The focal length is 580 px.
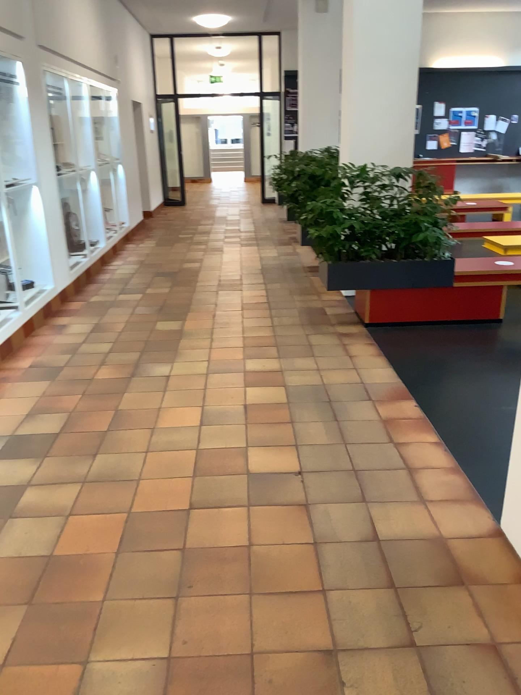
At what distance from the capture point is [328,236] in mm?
4637

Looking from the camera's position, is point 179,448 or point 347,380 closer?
point 179,448

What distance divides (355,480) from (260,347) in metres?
1.77

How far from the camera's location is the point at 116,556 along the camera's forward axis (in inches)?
86.3

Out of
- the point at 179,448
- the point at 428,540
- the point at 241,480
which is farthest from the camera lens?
the point at 179,448

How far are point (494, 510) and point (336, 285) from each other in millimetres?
2505

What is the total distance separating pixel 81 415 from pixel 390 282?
258cm

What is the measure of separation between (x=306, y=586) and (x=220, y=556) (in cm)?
35

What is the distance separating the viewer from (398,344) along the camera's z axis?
14.1ft

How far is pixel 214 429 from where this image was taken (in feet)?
10.2

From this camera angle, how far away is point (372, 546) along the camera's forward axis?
7.23 ft

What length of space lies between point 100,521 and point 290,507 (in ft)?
2.60

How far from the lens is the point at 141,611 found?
193cm

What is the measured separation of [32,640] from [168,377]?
2.09m

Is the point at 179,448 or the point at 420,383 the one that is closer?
the point at 179,448

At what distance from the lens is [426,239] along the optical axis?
438cm

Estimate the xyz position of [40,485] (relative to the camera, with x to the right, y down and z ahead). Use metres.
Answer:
(-1.01, 0.67, 2.66)

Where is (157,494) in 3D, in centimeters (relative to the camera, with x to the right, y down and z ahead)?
(-45, 68, 256)

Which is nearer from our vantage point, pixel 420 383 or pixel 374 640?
pixel 374 640

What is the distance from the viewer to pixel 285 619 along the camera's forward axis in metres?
1.88

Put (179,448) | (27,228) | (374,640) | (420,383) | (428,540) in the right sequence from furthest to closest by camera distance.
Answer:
(27,228)
(420,383)
(179,448)
(428,540)
(374,640)

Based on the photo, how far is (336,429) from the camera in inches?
121

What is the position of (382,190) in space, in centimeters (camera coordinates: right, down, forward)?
(98, -119, 458)
